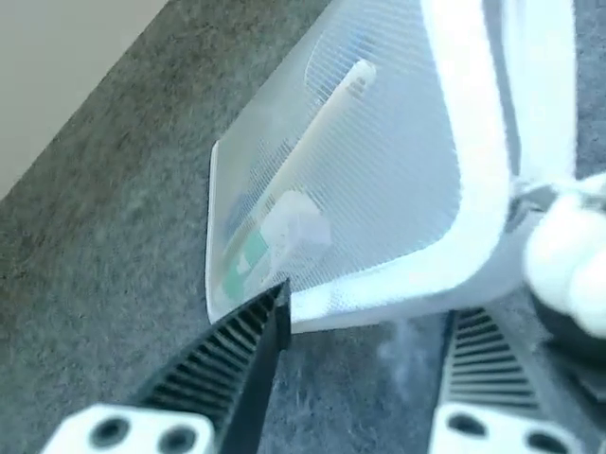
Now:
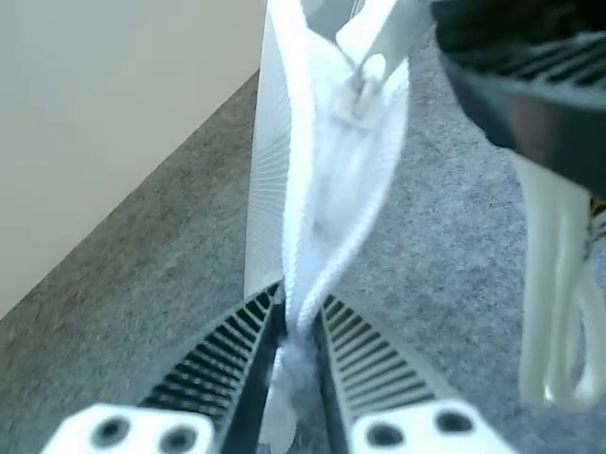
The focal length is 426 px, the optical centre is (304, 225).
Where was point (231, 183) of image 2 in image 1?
[195, 105]
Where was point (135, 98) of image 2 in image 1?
out of view
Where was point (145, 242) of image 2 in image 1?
[102, 176]
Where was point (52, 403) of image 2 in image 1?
[27, 356]
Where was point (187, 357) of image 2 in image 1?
on the gripper
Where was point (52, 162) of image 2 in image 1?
out of view
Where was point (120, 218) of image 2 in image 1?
[68, 146]
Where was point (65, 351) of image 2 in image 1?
[31, 300]
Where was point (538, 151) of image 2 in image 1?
moved
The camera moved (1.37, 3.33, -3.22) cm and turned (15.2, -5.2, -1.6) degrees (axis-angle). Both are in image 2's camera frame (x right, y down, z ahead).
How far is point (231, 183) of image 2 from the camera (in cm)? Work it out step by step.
Match in image 1: (195, 105)
Lens distortion: small
Without the rotation = (195, 105) rotated by (-15.2, 5.2, 1.6) degrees = (241, 220)
Disparity in y = 220 - 183 = 37 px
Pixels from centre = 220 - 225 = -5 px
Depth = (focal length * move down - pixels from centre * move ahead) / disparity = (426 * 3.33 - (-5) * (-3.22)) / 37 = (1418.58 - 16.1) / 37 = 1402.48 / 37 = 37.9 cm
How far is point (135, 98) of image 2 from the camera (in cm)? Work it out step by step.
Match in image 1: out of view, so can't triangulate
Depth by eye ~ 39.3 cm
